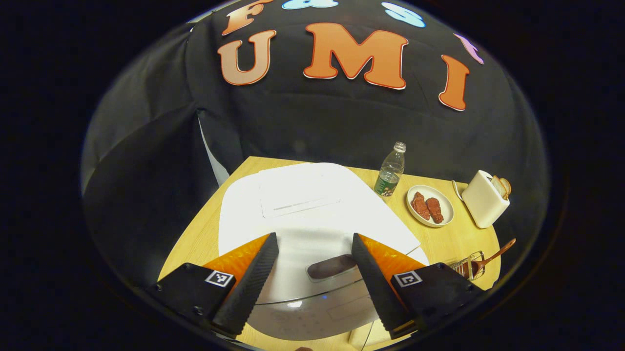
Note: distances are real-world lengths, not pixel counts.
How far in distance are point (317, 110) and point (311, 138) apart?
135mm

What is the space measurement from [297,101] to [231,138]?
19.65 inches

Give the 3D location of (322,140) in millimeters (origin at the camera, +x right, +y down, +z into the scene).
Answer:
(42, -174, 616)

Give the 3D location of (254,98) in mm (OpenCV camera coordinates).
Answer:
(-248, -384, 549)

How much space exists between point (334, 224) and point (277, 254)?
0.075m

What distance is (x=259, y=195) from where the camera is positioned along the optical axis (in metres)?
0.212

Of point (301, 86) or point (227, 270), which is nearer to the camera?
point (227, 270)

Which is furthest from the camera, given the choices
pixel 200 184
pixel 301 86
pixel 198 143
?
pixel 200 184

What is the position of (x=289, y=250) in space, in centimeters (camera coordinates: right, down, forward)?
(-2.4, 8.7, 14.6)

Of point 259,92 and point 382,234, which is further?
point 259,92

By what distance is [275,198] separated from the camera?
0.681ft

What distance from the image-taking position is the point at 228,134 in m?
0.771

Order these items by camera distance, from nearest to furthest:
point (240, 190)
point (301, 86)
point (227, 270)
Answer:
1. point (227, 270)
2. point (240, 190)
3. point (301, 86)

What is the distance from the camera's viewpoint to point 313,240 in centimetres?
15.5

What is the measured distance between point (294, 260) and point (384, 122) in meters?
0.567

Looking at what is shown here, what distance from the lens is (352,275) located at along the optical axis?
0.120 meters

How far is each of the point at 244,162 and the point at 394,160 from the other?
0.611 m

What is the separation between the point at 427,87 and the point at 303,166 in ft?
1.826

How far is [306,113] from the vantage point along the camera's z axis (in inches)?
21.63

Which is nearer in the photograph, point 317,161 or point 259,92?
point 259,92

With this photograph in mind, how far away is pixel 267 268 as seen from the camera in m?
0.108

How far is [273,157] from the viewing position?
745 millimetres

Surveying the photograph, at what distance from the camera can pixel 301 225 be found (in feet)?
0.561
